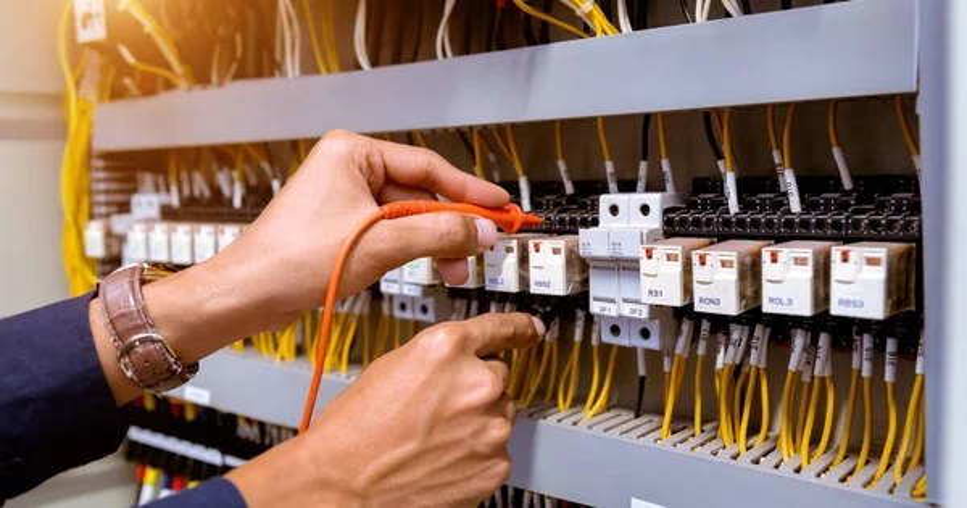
the wristwatch at column 139, row 329 camera depth:
63 centimetres
pixel column 717, row 74 z-depth:
58 centimetres
pixel column 385, row 108 camera depth:
70 centimetres
measured distance pixel column 717, row 74 to the wristwatch at column 139, row 329:
31 centimetres
